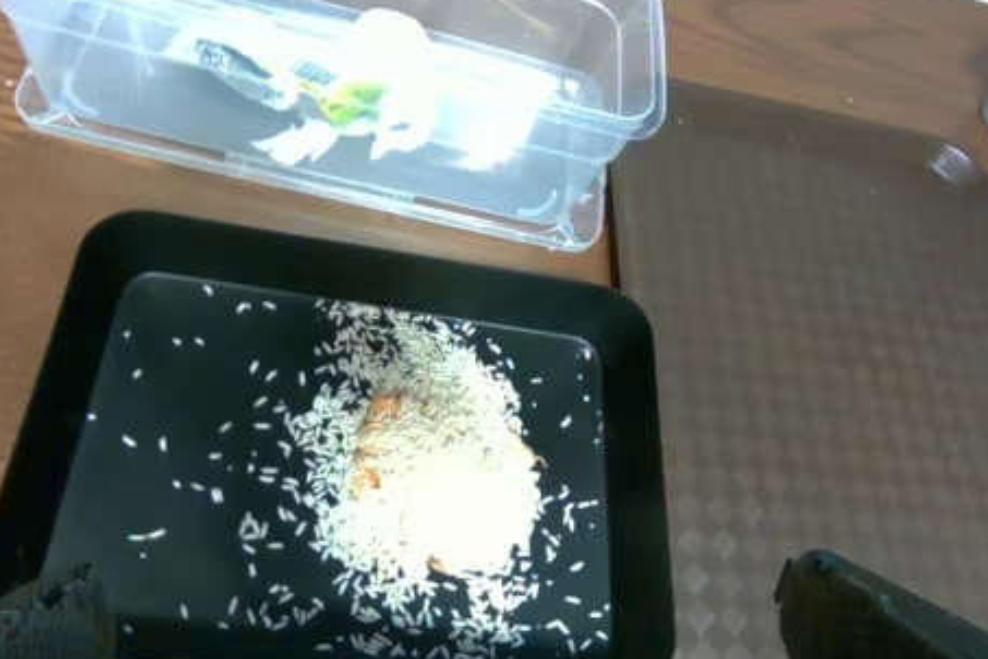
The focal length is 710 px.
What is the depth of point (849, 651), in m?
0.08
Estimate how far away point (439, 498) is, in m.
0.33
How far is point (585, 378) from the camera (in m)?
0.38
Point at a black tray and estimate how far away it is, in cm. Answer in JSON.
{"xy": [169, 269], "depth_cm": 34.9}
